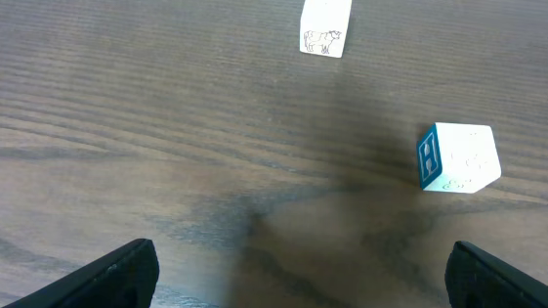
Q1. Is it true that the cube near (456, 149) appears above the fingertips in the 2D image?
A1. Yes.

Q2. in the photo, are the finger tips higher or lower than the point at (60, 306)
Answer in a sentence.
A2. In the photo, the finger tips appear higher than the point at (60, 306).

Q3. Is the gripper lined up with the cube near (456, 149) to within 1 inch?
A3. No.

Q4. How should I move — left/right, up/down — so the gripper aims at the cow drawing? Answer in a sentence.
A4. Adjust 0.4 inches right and 1.7 inches up.

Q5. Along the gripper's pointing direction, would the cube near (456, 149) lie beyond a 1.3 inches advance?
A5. Yes.

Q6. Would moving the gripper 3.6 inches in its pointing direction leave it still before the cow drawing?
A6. Yes.

